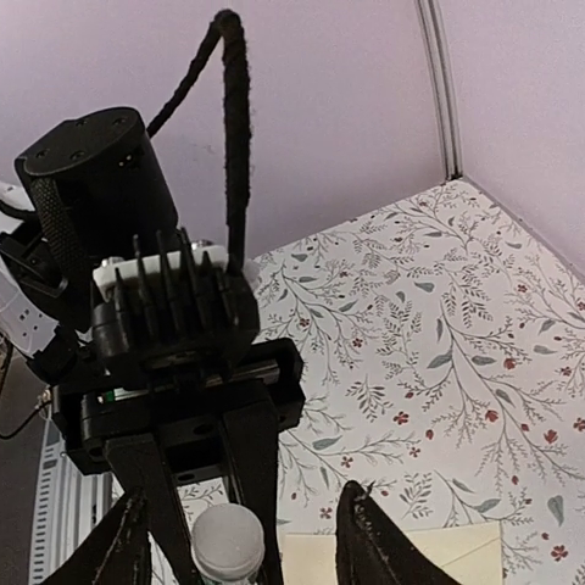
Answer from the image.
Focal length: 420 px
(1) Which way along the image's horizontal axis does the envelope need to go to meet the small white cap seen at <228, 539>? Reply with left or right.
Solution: left
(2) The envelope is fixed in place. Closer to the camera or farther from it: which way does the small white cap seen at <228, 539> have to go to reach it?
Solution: farther
